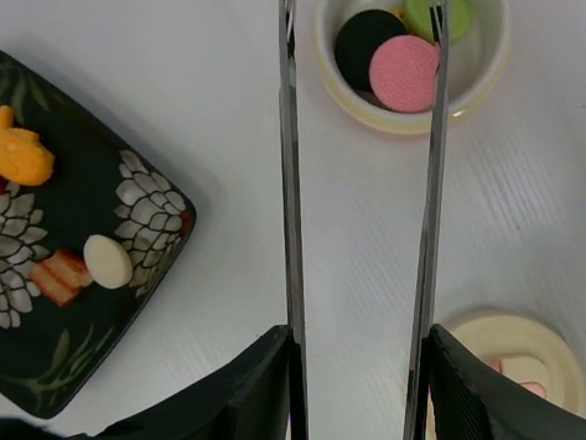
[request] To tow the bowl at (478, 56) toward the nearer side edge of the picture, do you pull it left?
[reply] no
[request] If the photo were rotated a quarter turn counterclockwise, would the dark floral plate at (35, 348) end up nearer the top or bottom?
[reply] bottom
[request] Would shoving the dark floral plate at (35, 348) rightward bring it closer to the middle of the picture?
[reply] yes
